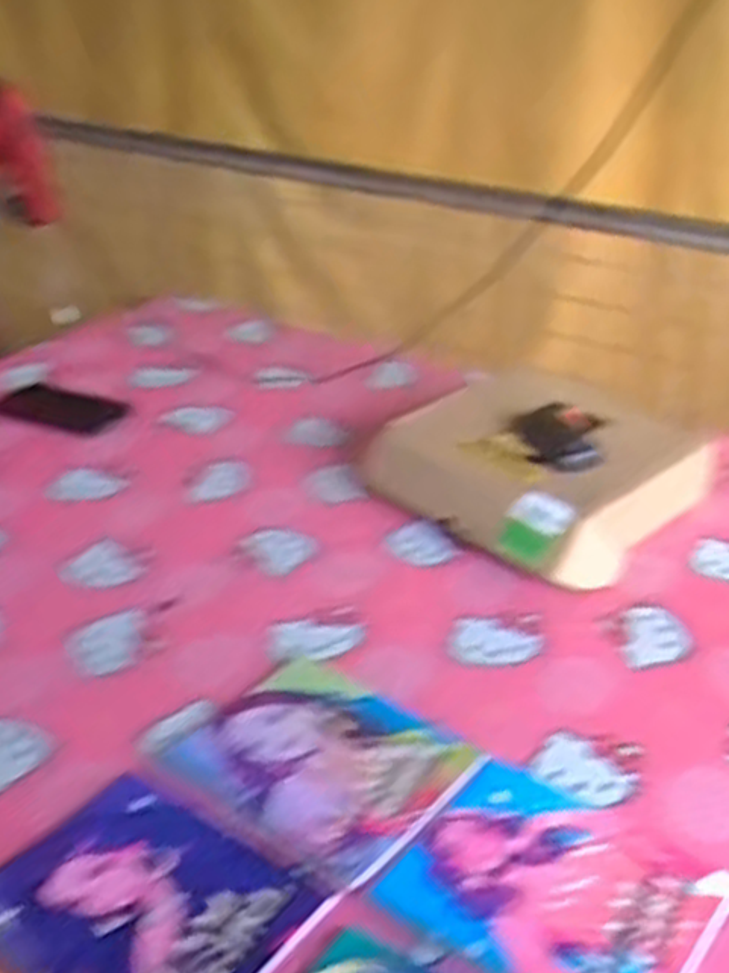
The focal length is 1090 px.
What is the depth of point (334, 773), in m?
0.802
